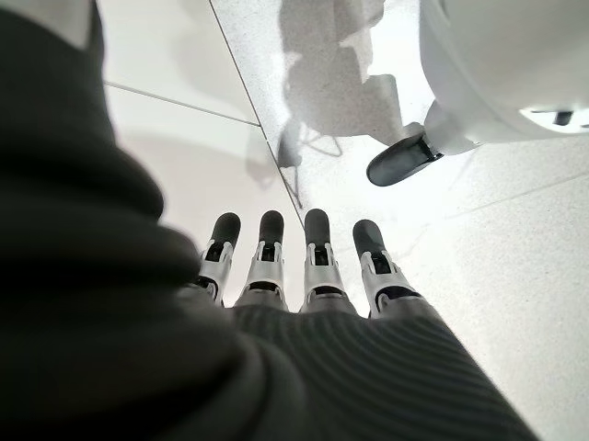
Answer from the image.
(1) Find the distance between the surface at 317,197 and the camera. A rough figure will do. Answer in a sentence.
Solution: The camera is 57 centimetres from the surface at 317,197.
(2) Find the distance between the surface at 564,367 and the camera. A rough figure will do. Answer in a sentence.
Solution: The camera is 50 centimetres from the surface at 564,367.
(3) Find the distance between the surface at 338,34 and the camera. A rough figure will do. Answer in a sentence.
Solution: The camera is 50 centimetres from the surface at 338,34.
